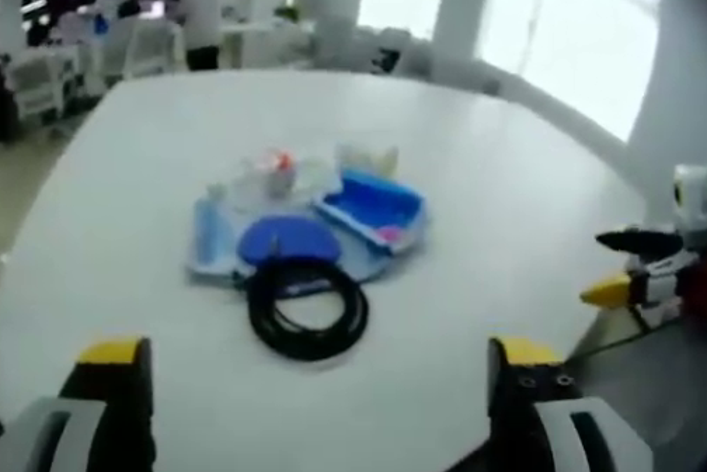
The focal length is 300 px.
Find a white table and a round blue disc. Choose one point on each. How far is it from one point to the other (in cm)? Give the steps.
White table: at (136, 212), depth: about 33.5 cm
Round blue disc: at (289, 243), depth: about 31.5 cm
Offset in the image plane: about 20.6 cm
Depth offset = 33.5 - 31.5 = 2.0 cm
Straight-line distance = sqrt(offset in the image plane^2 + depth offset^2) = sqrt(20.6^2 + 2.0^2) = 20.7 cm
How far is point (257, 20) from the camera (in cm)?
429.7
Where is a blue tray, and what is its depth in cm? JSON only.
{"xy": [375, 207], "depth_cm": 35.8}
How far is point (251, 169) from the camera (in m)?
0.353
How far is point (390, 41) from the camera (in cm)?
257.7
